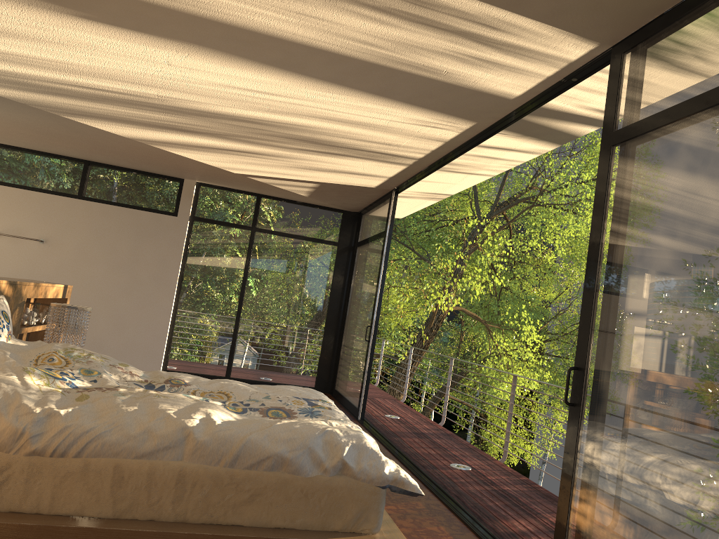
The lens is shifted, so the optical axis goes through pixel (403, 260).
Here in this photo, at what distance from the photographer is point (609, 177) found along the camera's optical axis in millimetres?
2725

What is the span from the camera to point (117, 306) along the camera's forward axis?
7.59 metres

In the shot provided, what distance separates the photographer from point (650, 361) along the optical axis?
2264 mm

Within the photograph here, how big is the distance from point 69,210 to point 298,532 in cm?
660

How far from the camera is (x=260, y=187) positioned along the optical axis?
7130mm

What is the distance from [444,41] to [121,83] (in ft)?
5.95

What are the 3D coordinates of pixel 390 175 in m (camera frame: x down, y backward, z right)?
(-0.82, -5.94, -0.12)

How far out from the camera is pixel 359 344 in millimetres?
7070

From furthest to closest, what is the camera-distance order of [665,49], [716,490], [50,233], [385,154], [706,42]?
[50,233], [385,154], [665,49], [706,42], [716,490]

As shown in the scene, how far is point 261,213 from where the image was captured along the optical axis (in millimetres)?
8228

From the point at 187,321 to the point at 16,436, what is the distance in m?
6.01

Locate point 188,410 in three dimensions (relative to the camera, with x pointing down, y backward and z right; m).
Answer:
(0.59, -2.46, -0.85)

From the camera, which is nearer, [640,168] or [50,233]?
[640,168]

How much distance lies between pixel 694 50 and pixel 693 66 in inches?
2.5

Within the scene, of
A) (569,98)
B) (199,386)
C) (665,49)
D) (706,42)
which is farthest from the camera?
(569,98)

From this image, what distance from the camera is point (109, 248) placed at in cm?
760

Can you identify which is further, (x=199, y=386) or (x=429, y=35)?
(x=199, y=386)

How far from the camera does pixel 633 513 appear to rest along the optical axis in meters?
2.21

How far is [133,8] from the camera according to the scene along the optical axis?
249 cm

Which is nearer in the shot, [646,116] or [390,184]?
[646,116]

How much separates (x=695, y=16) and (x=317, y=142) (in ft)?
9.52

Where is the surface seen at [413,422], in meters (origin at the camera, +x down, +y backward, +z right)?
(1.81, -6.92, 0.12)

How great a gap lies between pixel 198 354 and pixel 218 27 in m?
5.97
